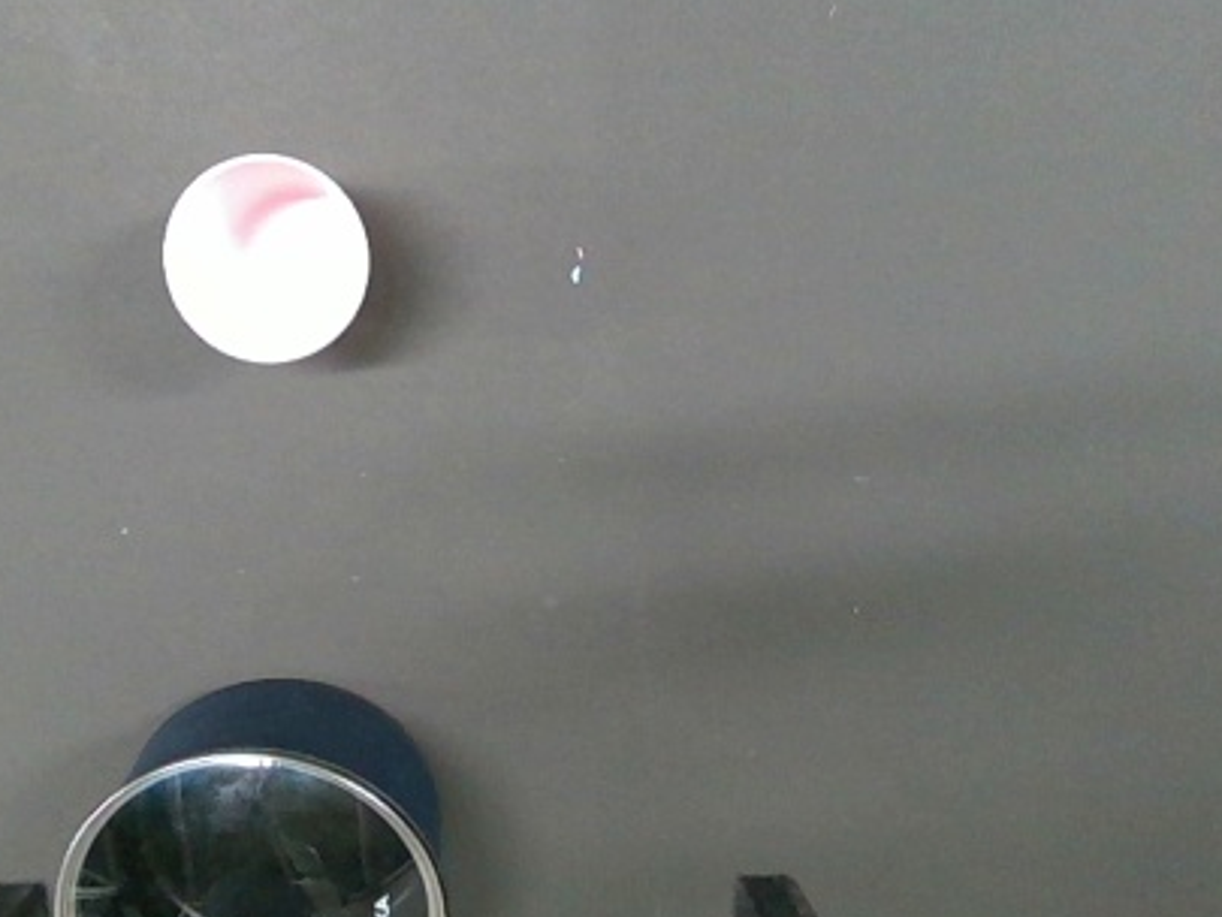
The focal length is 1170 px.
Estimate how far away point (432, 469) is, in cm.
54.2
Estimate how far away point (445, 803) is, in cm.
59.4
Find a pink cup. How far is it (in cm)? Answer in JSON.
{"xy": [270, 251], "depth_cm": 45.7}
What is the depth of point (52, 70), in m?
0.489
